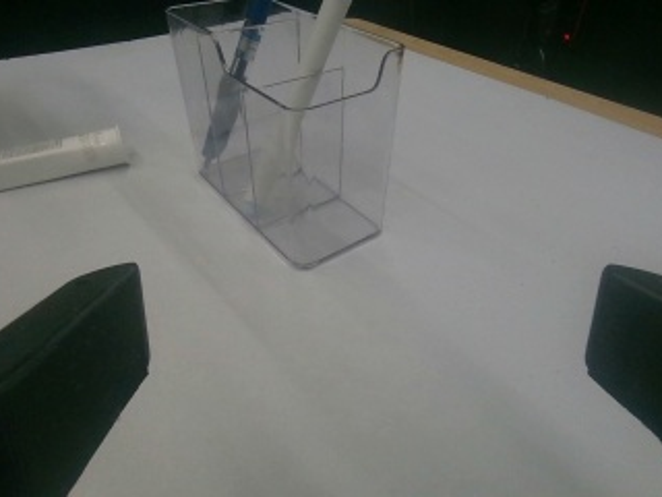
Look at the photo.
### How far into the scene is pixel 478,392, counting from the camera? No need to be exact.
Pixel 478,392 appears at a camera distance of 18 cm.

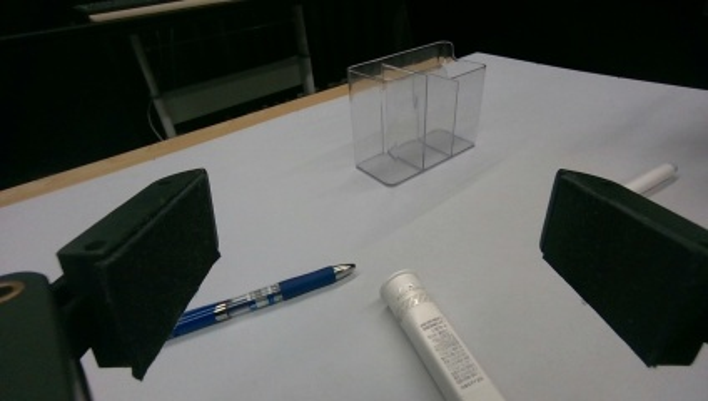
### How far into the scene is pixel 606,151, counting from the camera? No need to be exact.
Pixel 606,151 appears at a camera distance of 37 cm.

